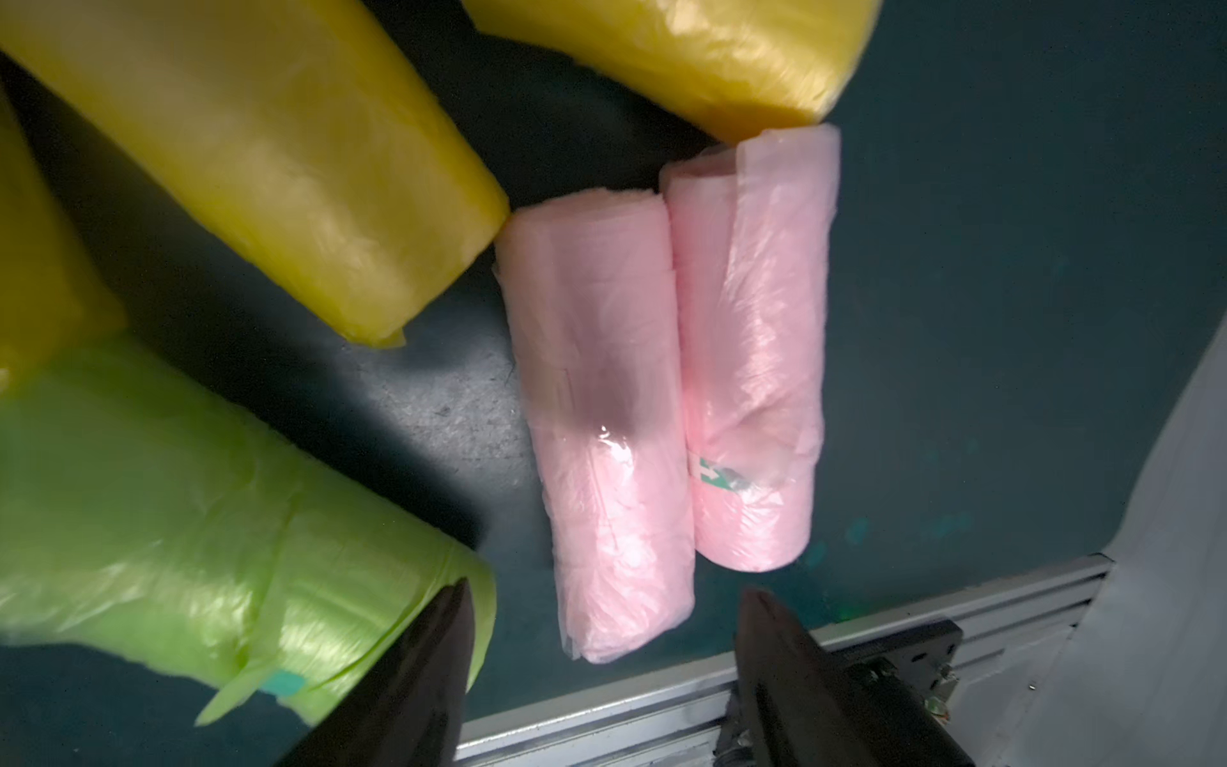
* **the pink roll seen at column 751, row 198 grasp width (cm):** 4.4
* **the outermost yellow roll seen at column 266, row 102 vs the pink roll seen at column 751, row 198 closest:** outermost yellow roll
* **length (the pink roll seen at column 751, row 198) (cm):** 13.8
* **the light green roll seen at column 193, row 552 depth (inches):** 3.7
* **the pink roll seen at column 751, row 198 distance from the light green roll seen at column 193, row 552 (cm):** 14.8
